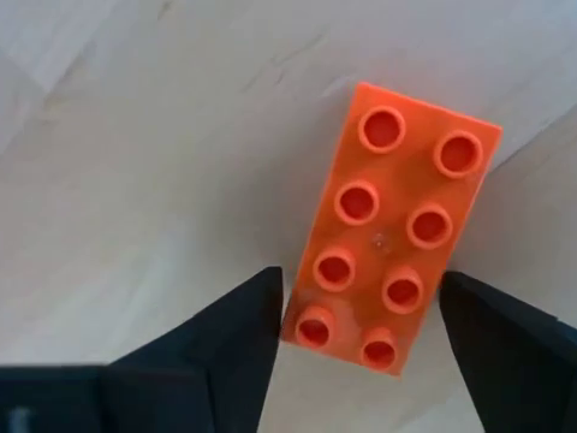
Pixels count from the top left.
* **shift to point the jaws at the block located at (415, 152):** Right: 0.2 in and up: 1.6 in
